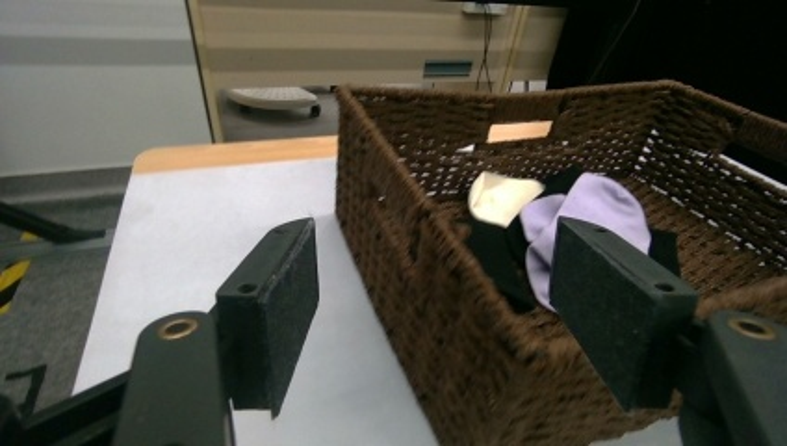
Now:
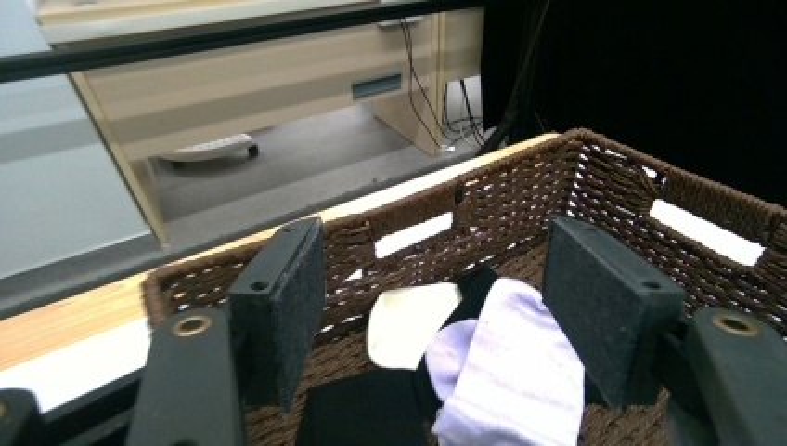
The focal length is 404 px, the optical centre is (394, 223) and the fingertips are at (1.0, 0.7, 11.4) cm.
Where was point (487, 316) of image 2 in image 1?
[575, 194]
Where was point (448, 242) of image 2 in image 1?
[542, 147]
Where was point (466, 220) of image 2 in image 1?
[561, 132]
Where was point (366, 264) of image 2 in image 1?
[479, 141]
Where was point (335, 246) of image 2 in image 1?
[463, 114]
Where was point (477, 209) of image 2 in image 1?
[572, 125]
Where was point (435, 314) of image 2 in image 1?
[522, 198]
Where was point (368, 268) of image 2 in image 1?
[479, 145]
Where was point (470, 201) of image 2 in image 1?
[568, 116]
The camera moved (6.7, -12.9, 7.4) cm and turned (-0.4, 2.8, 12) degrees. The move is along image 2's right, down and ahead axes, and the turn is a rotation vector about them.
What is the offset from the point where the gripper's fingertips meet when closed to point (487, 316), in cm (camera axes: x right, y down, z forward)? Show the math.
In image 1: (575, 194)
Lens distortion: small
Corrected for the turn = (575, 194) rotated by (0.4, -2.8, -12) degrees = (542, 158)
Parallax in y = 158 - 316 = -158 px
Pixels from centre = 158 - 223 = -65 px
Depth = (focal length * move down - pixels from centre * move ahead) / parallax = (404 * (-12.9) - (-65) * 7.4) / (-158) = (-5211.6 - (-481)) / (-158) = -4730.6 / (-158) = 29.9 cm
Right of the camera = (x - centre x) * depth / focal length = (487 - 394) * 29.9 / 404 = 6.9 cm
Down from the camera = (y - centre y) * depth / focal length = (316 - 223) * 29.9 / 404 = 6.9 cm
From the fingertips = (right, down, depth) - fingertips = (6.9, 6.9, 29.9) - (1.0, 0.7, 11.4) = (5.9, 6.2, 18.5) cm
Is that point where the fingertips would close? no
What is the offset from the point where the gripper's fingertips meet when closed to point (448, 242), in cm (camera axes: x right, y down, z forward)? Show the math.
In image 1: (542, 147)
Lens distortion: small
Corrected for the turn = (542, 147) rotated by (0.4, -2.8, -12) degrees = (501, 119)
Parallax in y = 119 - 242 = -123 px
Pixels from centre = 119 - 223 = -104 px
Depth = (focal length * move down - pixels from centre * move ahead) / parallax = (404 * (-12.9) - (-104) * 7.4) / (-123) = (-5211.6 - (-769.6)) / (-123) = -4442 / (-123) = 36.1 cm
Right of the camera = (x - centre x) * depth / focal length = (448 - 394) * 36.1 / 404 = 4.8 cm
Down from the camera = (y - centre y) * depth / focal length = (242 - 223) * 36.1 / 404 = 1.7 cm
From the fingertips = (right, down, depth) - fingertips = (4.8, 1.7, 36.1) - (1.0, 0.7, 11.4) = (3.8, 1.0, 24.7) cm
Is that point where the fingertips would close? no
